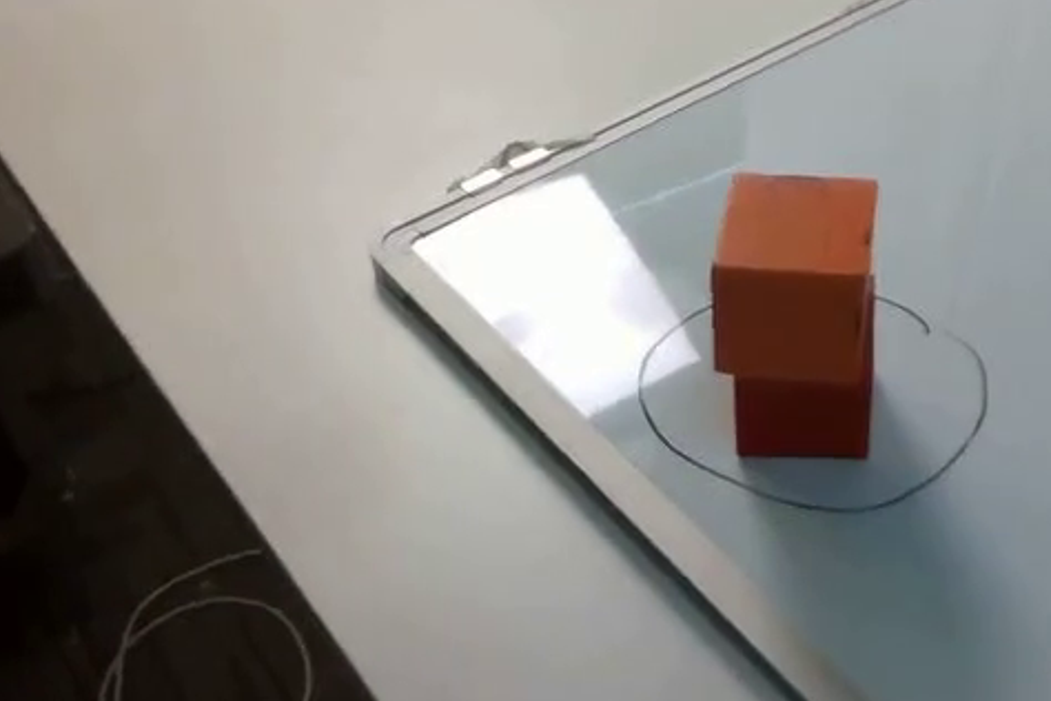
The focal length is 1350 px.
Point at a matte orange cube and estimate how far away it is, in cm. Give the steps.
Location: (792, 278)
Edge pixels: (785, 378), (798, 179)
Size in pixels = sqrt((798 - 785)**2 + (378 - 179)**2) = 199 px
True size ~ 6.8 cm
Depth = focal length * true size / size in pixels = 1350 * 6.8 / 199 = 46.1 cm
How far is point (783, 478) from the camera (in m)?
0.51
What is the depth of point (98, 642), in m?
1.54
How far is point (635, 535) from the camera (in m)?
0.50
